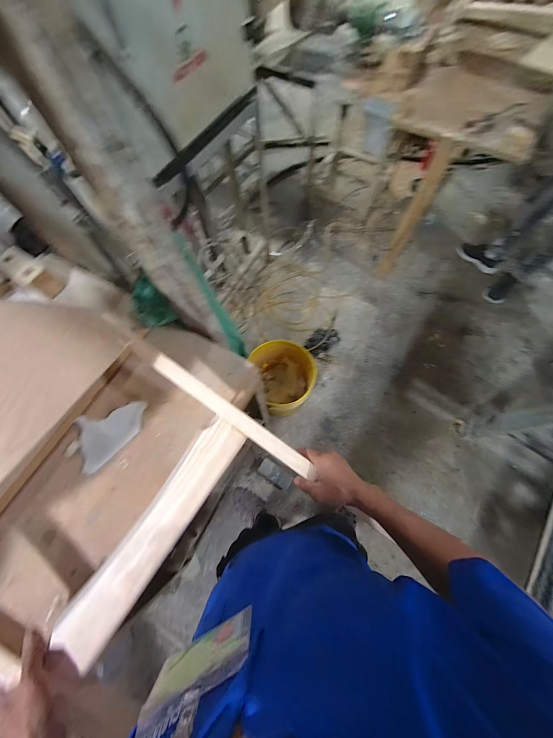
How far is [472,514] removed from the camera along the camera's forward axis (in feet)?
4.43

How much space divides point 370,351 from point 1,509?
5.414 feet

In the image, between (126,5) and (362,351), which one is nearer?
(126,5)

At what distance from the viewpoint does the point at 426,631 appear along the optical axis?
208 millimetres

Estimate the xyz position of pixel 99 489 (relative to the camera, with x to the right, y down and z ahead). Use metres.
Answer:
(-0.392, 0.267, 0.598)

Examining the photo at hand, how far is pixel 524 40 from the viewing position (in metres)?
1.26

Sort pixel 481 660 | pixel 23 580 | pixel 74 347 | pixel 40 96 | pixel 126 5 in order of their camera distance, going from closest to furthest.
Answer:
pixel 481 660
pixel 40 96
pixel 74 347
pixel 23 580
pixel 126 5

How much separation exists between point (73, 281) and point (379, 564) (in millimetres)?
1637

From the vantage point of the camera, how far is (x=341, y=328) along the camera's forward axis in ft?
5.71

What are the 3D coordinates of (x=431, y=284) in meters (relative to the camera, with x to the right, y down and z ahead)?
(1.015, -0.553, 1.772)

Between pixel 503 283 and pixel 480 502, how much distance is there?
4.433ft

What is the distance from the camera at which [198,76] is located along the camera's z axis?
0.81 m

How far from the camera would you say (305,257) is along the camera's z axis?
1.88 meters

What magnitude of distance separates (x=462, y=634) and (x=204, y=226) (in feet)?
5.54

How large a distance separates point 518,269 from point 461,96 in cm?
97.6

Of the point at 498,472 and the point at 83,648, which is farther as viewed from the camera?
the point at 498,472

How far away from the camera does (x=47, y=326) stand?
0.36m

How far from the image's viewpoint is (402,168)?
6.543 ft

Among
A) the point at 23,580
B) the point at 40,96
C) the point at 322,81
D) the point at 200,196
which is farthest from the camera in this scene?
the point at 322,81

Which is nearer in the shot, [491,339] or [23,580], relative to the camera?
[23,580]

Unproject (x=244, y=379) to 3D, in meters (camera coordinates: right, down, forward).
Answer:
(-0.084, 0.028, 0.704)

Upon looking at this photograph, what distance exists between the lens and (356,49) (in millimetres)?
1348

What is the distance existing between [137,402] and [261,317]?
1.18 metres
